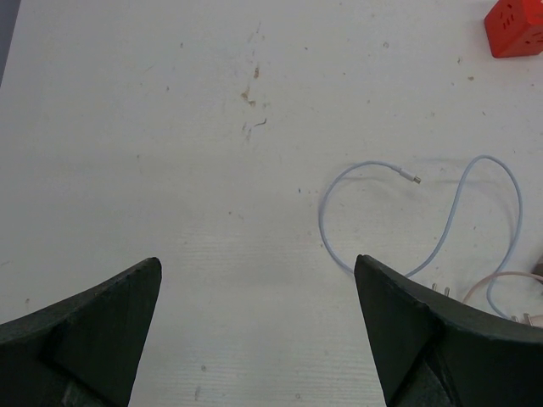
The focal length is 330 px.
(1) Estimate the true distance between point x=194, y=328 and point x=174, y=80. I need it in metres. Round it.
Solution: 0.28 metres
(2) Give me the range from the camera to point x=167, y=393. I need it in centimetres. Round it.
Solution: 31 centimetres
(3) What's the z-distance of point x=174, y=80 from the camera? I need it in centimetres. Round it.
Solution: 39 centimetres
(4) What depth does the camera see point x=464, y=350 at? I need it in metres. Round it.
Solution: 0.07 metres
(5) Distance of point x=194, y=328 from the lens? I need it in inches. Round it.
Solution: 13 inches
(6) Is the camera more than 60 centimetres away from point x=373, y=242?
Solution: no
